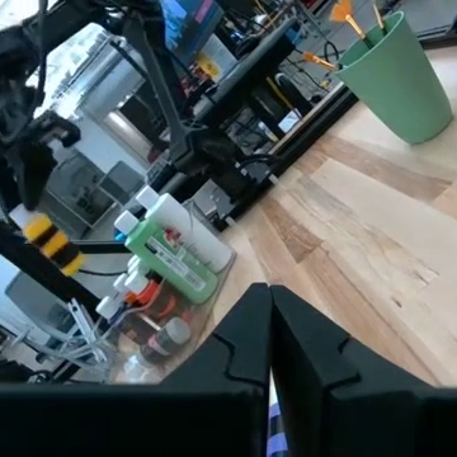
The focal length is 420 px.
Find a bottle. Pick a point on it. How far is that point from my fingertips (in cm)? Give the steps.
Where the fingertips would meet: pixel (273, 302), depth ≈ 10.9 cm
Bottle: pixel (168, 213), depth ≈ 59.4 cm
Forward = object depth - fingertip depth = 59.4 - 10.9 = 48.5 cm
Right of the fingertips ≈ -10.3 cm
Down from the fingertips ≈ -4.4 cm
Distance = √(forward² + right² + down²) = √(48.5² + (-10.3)² + (-4.4)²) = 49.8 cm
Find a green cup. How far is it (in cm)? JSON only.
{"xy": [387, 74], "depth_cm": 40.8}
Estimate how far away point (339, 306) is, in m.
0.371
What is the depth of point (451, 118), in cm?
44.9
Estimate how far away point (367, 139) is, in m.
0.575
